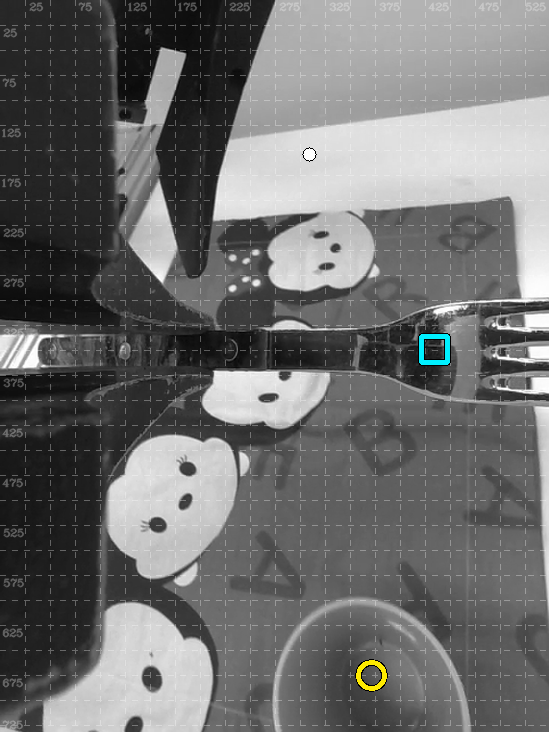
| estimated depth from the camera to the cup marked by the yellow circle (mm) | 307 |
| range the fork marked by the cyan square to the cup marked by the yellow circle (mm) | 295 |
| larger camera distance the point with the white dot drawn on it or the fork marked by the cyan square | point with the white dot drawn on it |
